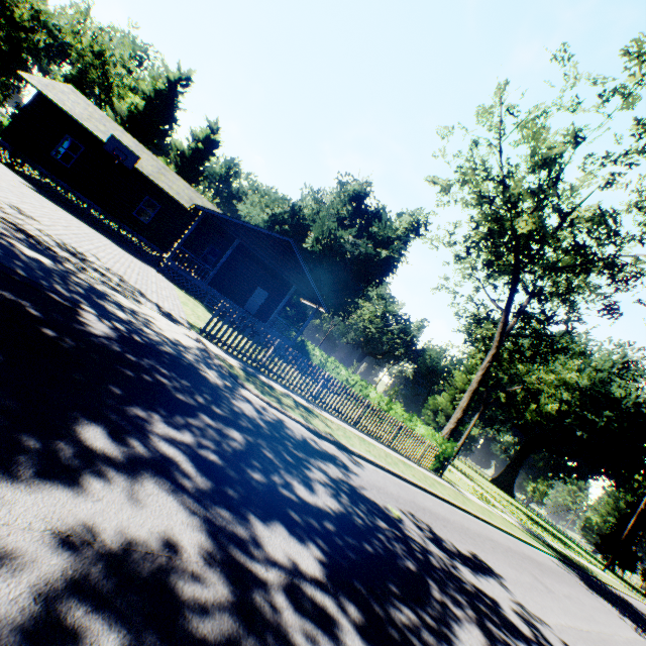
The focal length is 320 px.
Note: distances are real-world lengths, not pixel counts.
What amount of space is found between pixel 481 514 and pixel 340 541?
43.6 feet

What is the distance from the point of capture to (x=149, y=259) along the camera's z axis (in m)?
22.9

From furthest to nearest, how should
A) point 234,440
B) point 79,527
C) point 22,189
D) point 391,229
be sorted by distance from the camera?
1. point 391,229
2. point 22,189
3. point 234,440
4. point 79,527

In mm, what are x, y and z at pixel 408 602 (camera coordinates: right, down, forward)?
(996, 3259, 3771)

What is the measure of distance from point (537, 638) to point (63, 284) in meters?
10.3

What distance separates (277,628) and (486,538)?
428 inches

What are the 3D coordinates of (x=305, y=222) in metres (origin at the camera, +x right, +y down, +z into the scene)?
(-2.13, -12.12, 38.97)

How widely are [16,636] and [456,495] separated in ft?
53.1

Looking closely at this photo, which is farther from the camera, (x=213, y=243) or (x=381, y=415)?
(x=213, y=243)

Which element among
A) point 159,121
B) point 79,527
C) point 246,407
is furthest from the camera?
point 159,121

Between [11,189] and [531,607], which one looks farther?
[11,189]

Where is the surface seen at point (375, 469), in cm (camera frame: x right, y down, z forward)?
(149, 414, 911)

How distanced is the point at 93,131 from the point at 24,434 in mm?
23234

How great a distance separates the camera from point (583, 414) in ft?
168

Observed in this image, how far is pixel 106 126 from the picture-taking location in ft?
70.9

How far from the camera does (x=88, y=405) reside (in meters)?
3.21

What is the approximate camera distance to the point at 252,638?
212 cm

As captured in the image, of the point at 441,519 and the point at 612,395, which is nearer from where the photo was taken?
the point at 441,519

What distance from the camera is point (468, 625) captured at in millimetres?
4230

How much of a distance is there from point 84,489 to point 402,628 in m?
3.27

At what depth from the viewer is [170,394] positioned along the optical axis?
470cm

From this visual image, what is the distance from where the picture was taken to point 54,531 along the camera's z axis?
192 cm

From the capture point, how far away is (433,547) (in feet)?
20.2
